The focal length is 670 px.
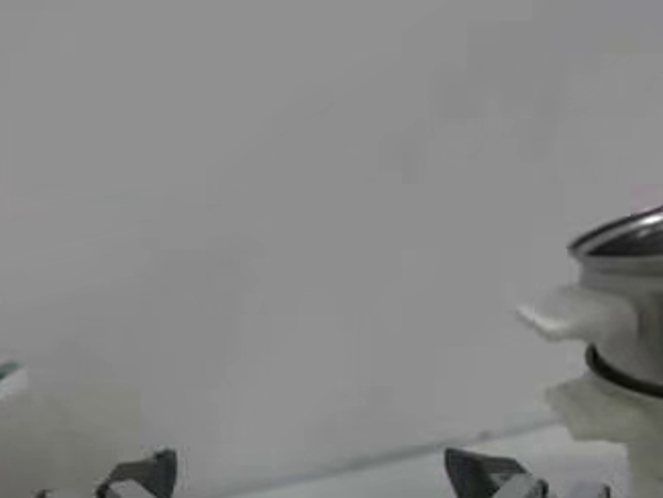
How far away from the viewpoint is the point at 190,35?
729mm

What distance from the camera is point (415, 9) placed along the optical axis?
0.713 meters

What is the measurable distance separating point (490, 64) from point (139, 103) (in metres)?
0.373

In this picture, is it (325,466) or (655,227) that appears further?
(325,466)

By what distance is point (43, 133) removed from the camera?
2.444ft

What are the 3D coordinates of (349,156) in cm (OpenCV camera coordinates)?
(1.7, -9.7, 72.5)

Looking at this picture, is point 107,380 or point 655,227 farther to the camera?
point 107,380

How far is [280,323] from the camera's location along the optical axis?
0.740 m

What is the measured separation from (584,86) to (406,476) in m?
0.431

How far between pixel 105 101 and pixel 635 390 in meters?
0.606

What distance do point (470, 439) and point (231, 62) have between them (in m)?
0.481

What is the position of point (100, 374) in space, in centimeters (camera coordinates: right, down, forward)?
(-27.1, 14.6, 75.6)

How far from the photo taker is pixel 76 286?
2.468 ft

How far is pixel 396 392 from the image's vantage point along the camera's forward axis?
0.738 m

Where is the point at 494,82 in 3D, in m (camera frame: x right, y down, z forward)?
(0.164, -0.167, 0.712)

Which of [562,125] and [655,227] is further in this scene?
[562,125]

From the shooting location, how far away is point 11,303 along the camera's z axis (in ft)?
2.489

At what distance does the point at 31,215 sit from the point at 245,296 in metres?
0.266

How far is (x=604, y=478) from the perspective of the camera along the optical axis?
58.3 cm

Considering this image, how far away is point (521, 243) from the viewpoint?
72.0 centimetres

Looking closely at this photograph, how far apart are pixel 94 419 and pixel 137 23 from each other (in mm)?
451
